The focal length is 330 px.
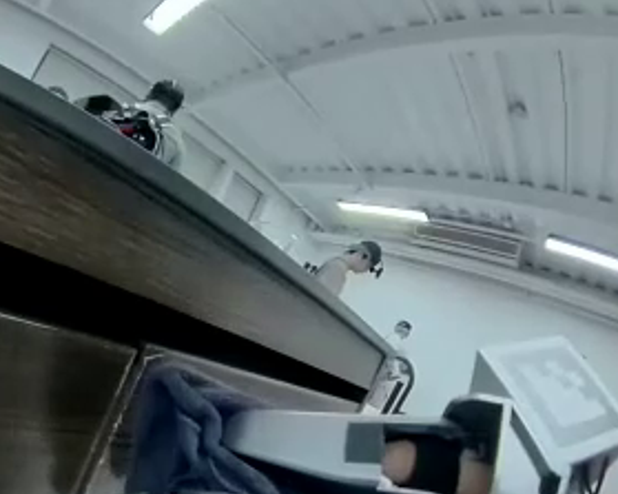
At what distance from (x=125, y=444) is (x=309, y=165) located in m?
4.768

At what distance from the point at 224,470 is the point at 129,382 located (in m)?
0.079

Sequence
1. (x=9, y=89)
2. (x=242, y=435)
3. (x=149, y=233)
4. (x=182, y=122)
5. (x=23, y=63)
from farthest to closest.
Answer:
(x=182, y=122) → (x=23, y=63) → (x=149, y=233) → (x=242, y=435) → (x=9, y=89)

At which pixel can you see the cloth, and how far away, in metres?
(189, 428), 0.130 metres

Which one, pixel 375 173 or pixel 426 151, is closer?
pixel 426 151

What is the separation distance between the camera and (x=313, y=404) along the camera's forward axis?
0.345 m

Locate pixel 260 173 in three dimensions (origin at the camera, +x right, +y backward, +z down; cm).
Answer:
(-67.1, -507.1, -108.1)

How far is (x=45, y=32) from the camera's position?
256.5cm

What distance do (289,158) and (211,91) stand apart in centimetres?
145.2

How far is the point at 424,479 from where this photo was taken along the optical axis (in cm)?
12.4

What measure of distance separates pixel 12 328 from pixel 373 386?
17.74 inches

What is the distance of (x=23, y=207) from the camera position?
102 millimetres

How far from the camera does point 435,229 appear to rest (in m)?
4.535

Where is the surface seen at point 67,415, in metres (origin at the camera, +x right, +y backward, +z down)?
(-0.120, -0.126, 0.086)

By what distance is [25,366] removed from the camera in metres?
0.107

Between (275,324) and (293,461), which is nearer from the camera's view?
(293,461)

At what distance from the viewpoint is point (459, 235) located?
14.272 feet

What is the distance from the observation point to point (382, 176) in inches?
166.52
